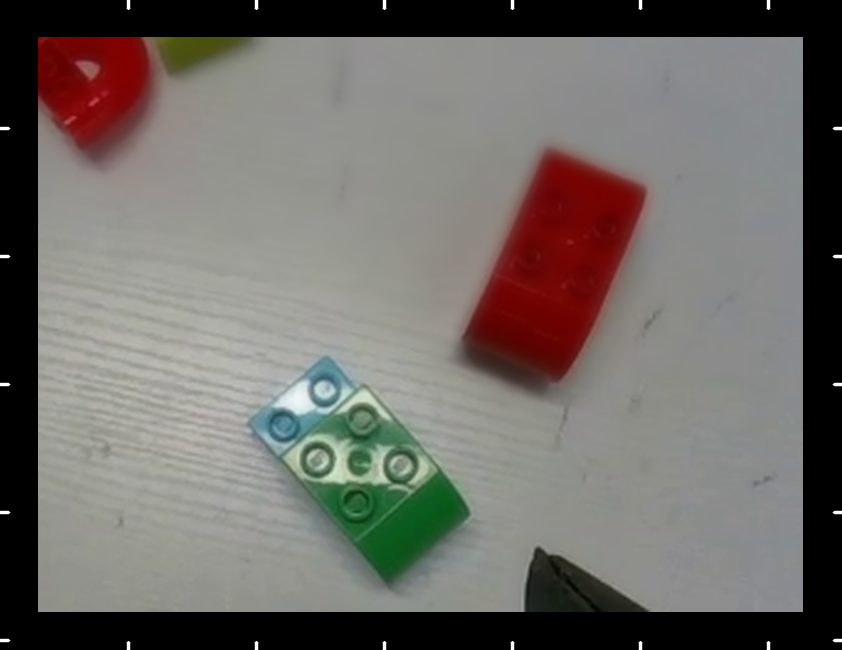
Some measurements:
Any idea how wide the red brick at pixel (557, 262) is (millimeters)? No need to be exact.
32 millimetres.
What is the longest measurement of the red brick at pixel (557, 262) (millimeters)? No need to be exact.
60 millimetres.
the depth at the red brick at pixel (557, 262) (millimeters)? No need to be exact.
270 millimetres.
